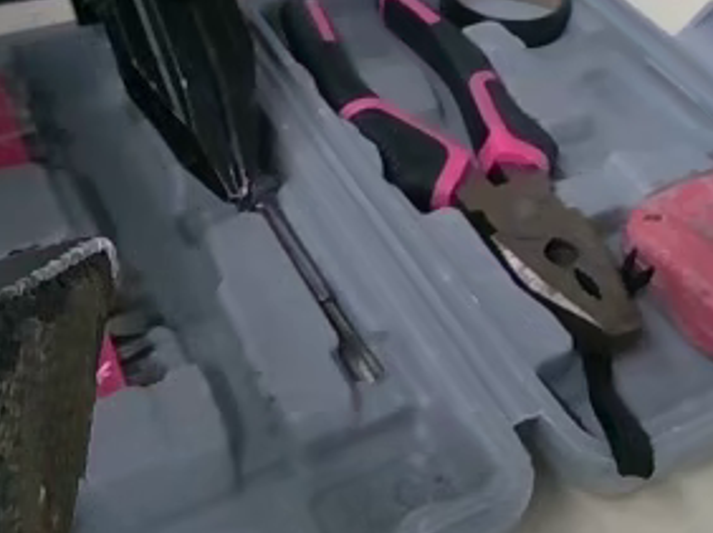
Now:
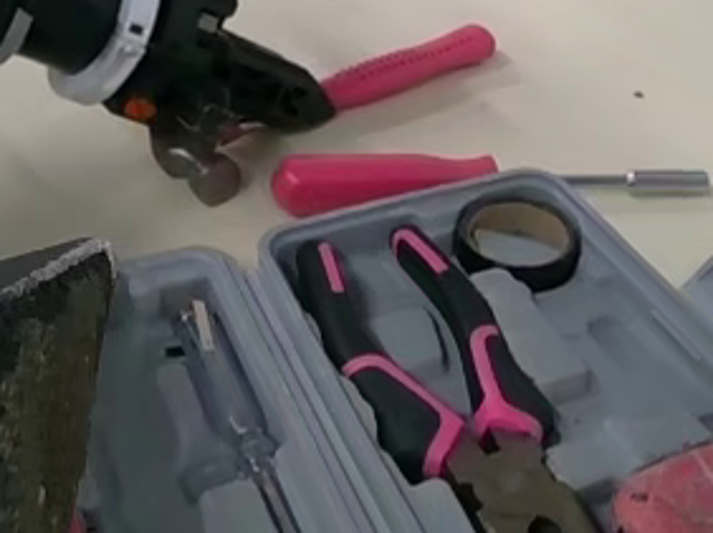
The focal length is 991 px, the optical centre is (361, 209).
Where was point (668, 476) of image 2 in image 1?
[680, 198]
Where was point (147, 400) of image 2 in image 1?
[137, 149]
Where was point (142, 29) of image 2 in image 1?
moved
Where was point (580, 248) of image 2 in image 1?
[571, 4]
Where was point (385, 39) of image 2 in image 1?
out of view
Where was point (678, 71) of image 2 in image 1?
out of view
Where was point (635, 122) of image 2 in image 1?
out of view
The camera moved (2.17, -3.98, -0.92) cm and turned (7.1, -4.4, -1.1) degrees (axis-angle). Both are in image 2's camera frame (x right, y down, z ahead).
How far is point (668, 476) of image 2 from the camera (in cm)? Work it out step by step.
Match in image 1: (680, 198)
Lens distortion: small
Without the rotation = (680, 198) rotated by (-7.1, 4.4, 1.1) degrees = (768, 330)
Shift in y = 330 - 476 = -146 px
Pixels from centre = 330 - 209 = 121 px
Depth = (focal length * move down - pixels from centre * move ahead) / shift = (991 * (-3.98) - 121 * (-0.92)) / (-146) = (-3944.18 - (-111.32)) / (-146) = -3832.86 / (-146) = 26.3 cm
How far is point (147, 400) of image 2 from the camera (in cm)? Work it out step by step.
Match in image 1: (137, 149)
Lens distortion: small
Without the rotation = (137, 149) rotated by (-7.1, 4.4, 1.1) degrees = (216, 268)
Shift in y = 268 - 400 = -132 px
Pixels from centre = 268 - 209 = 59 px
Depth = (focal length * move down - pixels from centre * move ahead) / shift = (991 * (-3.98) - 59 * (-0.92)) / (-132) = (-3944.18 - (-54.28)) / (-132) = -3889.9 / (-132) = 29.5 cm
